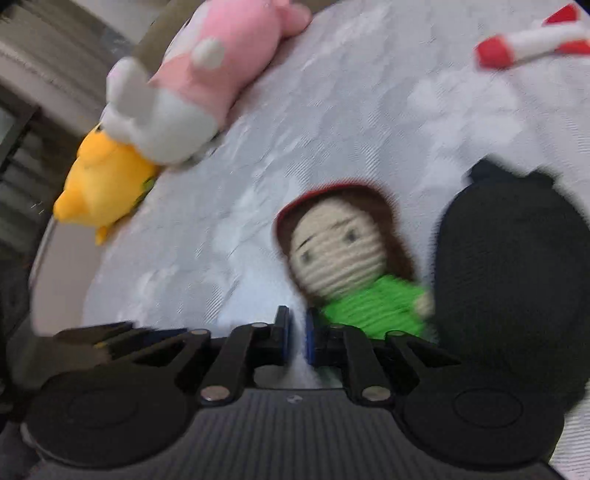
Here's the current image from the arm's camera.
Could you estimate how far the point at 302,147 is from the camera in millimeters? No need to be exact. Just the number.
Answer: 291
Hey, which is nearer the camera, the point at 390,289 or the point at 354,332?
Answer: point at 354,332
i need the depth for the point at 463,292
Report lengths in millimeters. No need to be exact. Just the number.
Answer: 114
